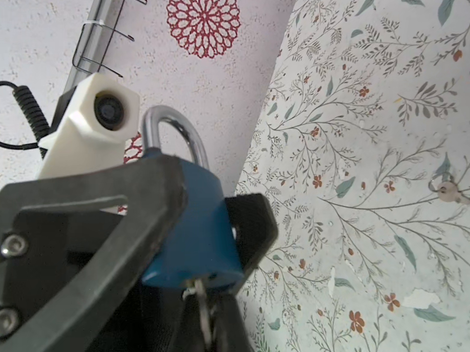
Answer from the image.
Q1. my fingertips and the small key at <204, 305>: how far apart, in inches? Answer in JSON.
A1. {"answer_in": 0.5}

